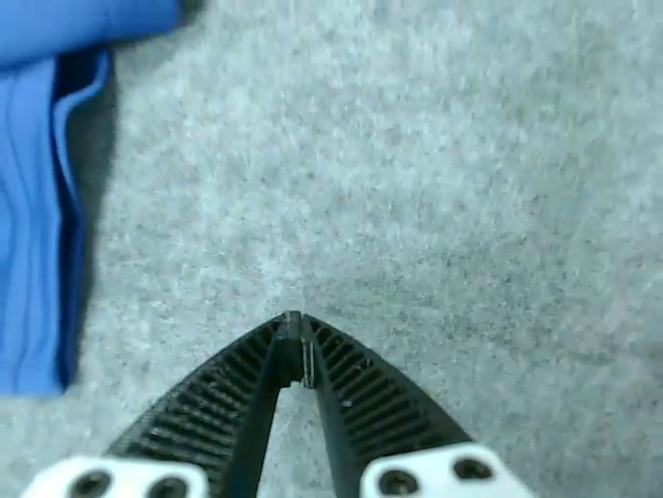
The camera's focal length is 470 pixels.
Find the depth of point column 160, row 334.
roughly 137 millimetres
What distance is there between point column 396, row 73 and point column 591, row 204?
roughly 70 millimetres
From the camera, how far is point column 593, row 186?
roughly 141 millimetres
200 millimetres — is point column 396, row 73 closer than that to the camera? Return a boolean.
true
